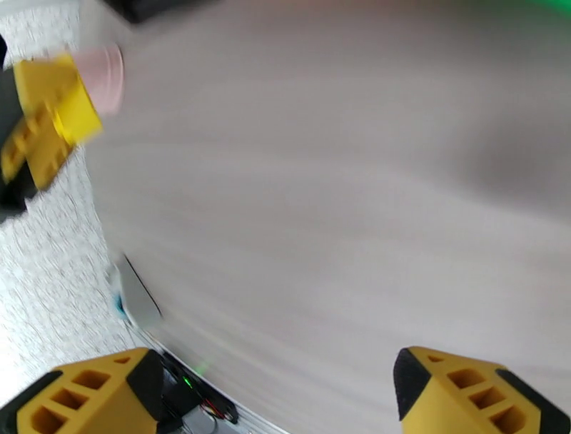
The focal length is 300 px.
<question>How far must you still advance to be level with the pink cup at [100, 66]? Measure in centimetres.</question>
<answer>24.8 cm</answer>
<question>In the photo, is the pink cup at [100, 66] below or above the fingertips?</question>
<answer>above</answer>
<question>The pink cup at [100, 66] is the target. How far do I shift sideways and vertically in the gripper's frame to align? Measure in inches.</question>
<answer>8.2 in left, then 4.8 in up</answer>
